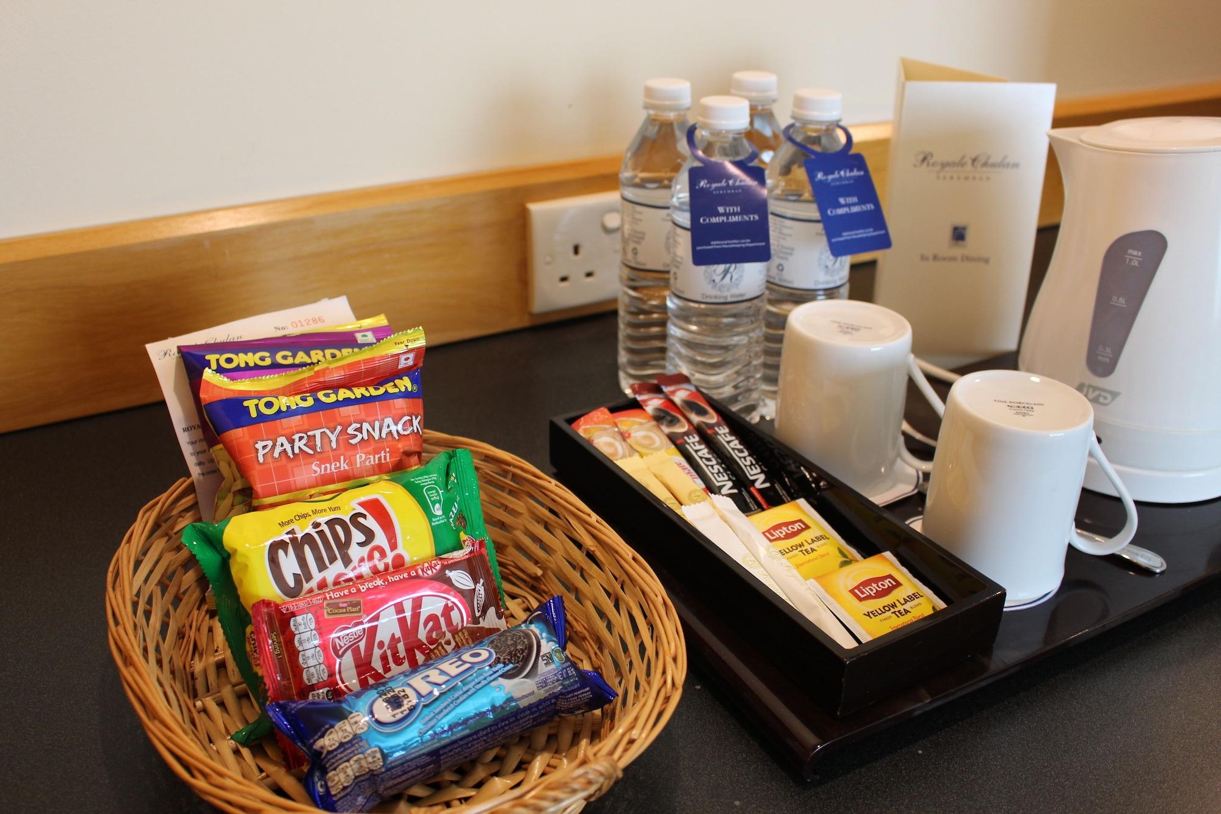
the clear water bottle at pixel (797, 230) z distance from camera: 0.83 m
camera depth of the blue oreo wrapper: 0.59 m
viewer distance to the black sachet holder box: 0.64 m
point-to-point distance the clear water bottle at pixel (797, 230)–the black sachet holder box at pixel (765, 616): 0.28 m
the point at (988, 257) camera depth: 0.90 m
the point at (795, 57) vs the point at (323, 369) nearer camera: the point at (323, 369)
